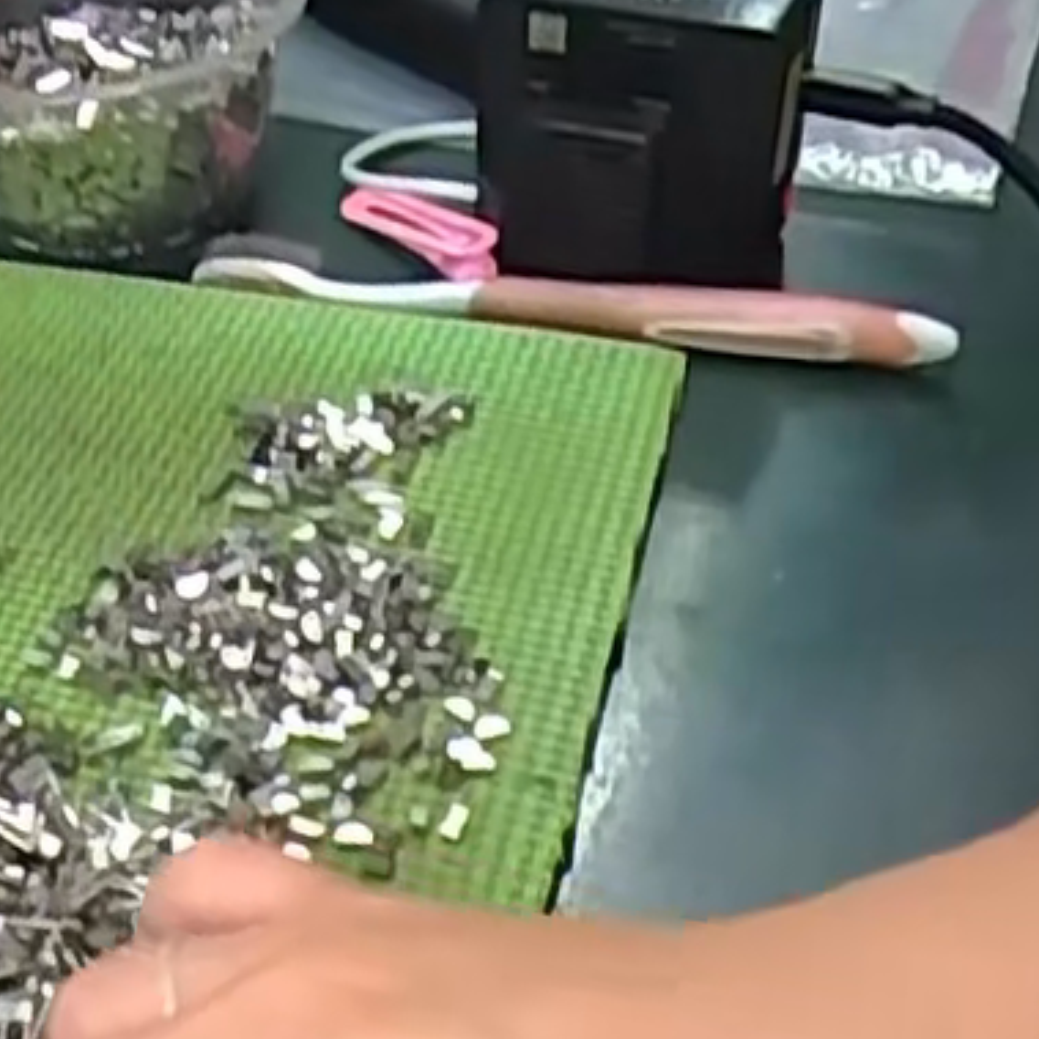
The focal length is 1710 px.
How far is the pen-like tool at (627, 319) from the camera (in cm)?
41.8
